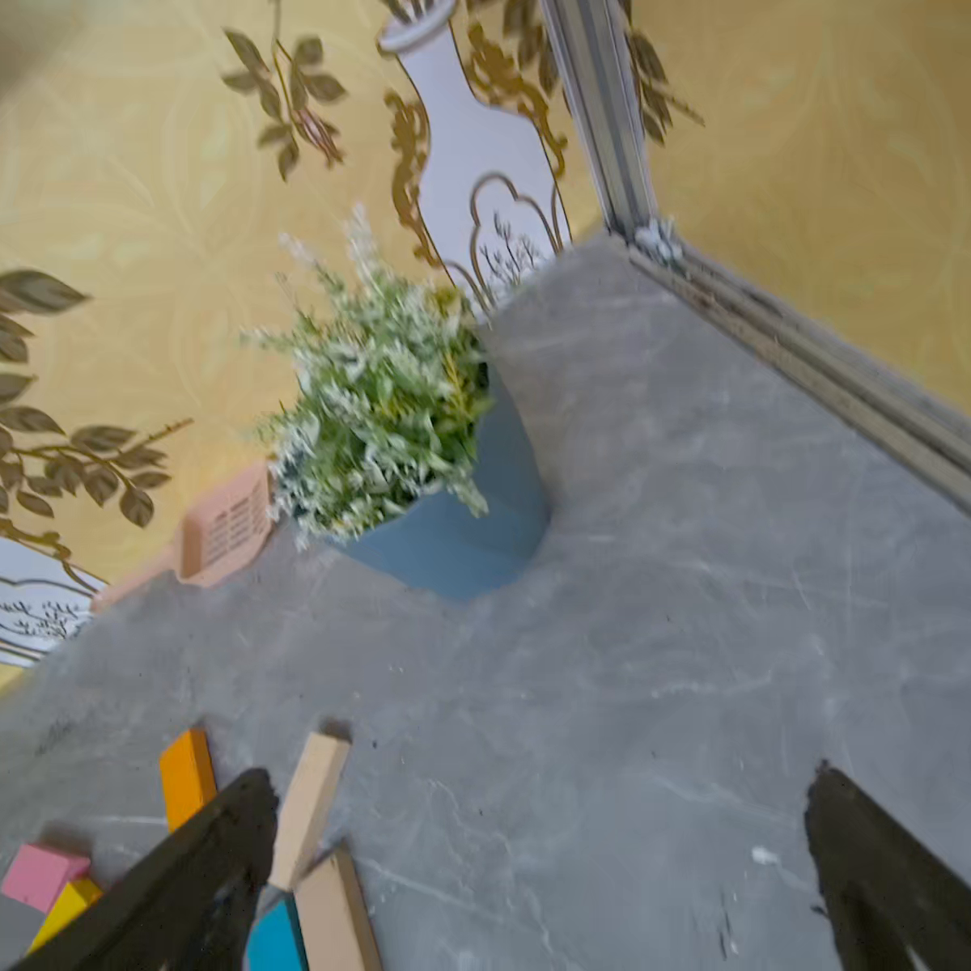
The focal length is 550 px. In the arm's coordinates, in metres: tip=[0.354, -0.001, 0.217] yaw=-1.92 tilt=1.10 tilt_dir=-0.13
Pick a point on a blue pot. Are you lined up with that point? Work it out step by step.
Blue pot: at (449, 551)
Spot straight below the gripper: (704, 856)
Gap right in the image ≈ -0.102 m
Gap up in the image ≈ 0.129 m
Image right, in the arm's axes = (cos(yaw), sin(yaw)) = (cos(-1.92), sin(-1.92)) = (-0.342, -0.940)
Image up, in the arm's axes = (-sin(yaw), cos(yaw)) = (0.940, -0.342)
Move = gap right * image right + gap up * image up = -0.102 * (-0.342, -0.940) + 0.129 * (0.940, -0.342) = (0.156, 0.052) m
Goal = tip + move = (0.354, -0.001) + (0.156, 0.052) = (0.510, 0.051) m
Length of the move = sqrt(0.156^2 + 0.052^2) = 0.164 m
Lined up (within 0.02 m)? 0.164 >= 0.02, so no
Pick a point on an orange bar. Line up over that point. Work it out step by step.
Orange bar: at (184, 760)
Spot straight below the gripper: (704, 856)
Gap right in the image ≈ -0.343 m
Gap up in the image ≈ 0.053 m
Image right, in the arm's axes = (cos(yaw), sin(yaw)) = (cos(-1.92), sin(-1.92)) = (-0.342, -0.940)
Image up, in the arm's axes = (-sin(yaw), cos(yaw)) = (0.940, -0.342)
Move = gap right * image right + gap up * image up = -0.343 * (-0.342, -0.940) + 0.053 * (0.940, -0.342) = (0.167, 0.304) m
Goal = tip + move = (0.354, -0.001) + (0.167, 0.304) = (0.521, 0.303) m
Length of the move = sqrt(0.167^2 + 0.304^2) = 0.347 m
Lined up before moving (within 0.02 m)? 0.347 >= 0.02, so no
